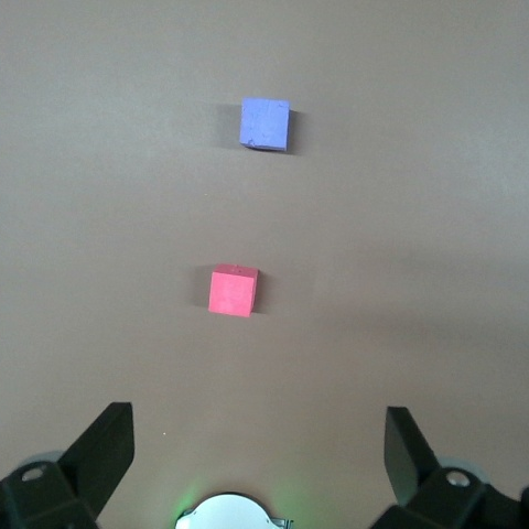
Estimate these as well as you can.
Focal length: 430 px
Q1. how wide would u say the block @ <265, 116> is
A1. about 60 millimetres

Q2. Please give distance of the block @ <265, 116> from the red-pink cube @ <233, 289>.
A2. about 236 millimetres

Q3. Where along the depth axis is the block @ <265, 116>, counting from the camera?
A3. about 555 millimetres

Q4. How far is the red-pink cube from me, looking through this camera?
A4. about 600 millimetres

